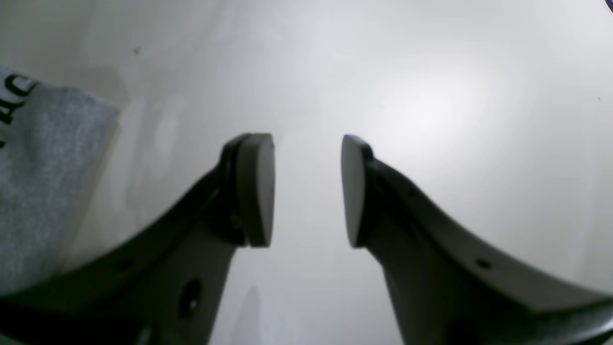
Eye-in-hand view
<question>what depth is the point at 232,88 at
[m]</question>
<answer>0.227 m</answer>
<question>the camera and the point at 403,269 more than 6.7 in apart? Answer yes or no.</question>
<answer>No</answer>
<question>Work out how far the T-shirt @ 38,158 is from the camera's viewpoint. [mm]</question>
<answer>180 mm</answer>
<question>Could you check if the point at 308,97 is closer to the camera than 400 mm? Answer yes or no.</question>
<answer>Yes</answer>
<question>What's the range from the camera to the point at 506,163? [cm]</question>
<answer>28.8 cm</answer>
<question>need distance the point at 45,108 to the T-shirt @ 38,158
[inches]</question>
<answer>1.4 in</answer>
